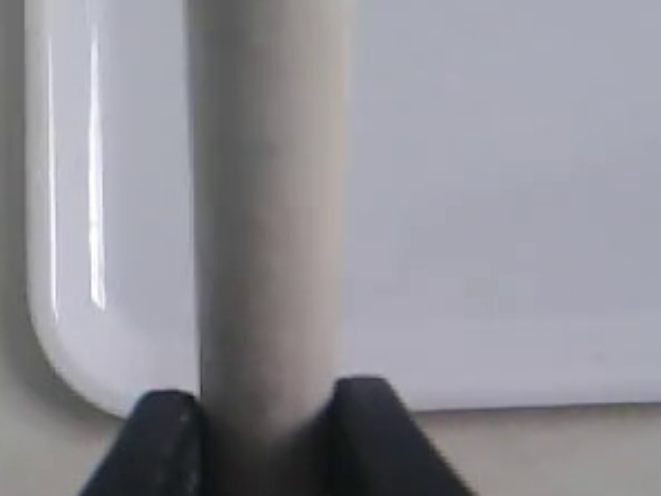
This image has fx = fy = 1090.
**How far into the scene is pixel column 593, row 90, counting from the camera in inches? Roughly is fine.**
10 inches.

**Relative to the camera, is pixel column 646, row 274 farther off than pixel column 234, row 445? (yes/no)**
Yes.

**Estimate how far from the lens pixel column 499, row 212 is. I need it in inches. Roughly is fine.**
10 inches.

**How much distance separates the camera from pixel column 1, row 459 in inches? Roughly is fine.**
10 inches.

**How far off is pixel column 23, row 243 from whoever took this picture in inches? Roughly is fine.**
11 inches.

**Range to pixel column 653, row 290 in inches? Roughly is fine.**
10 inches.

**Measure pixel column 646, row 274 to pixel column 234, row 445, straight line. I need it in inches. Roughly is fine.**
7 inches.

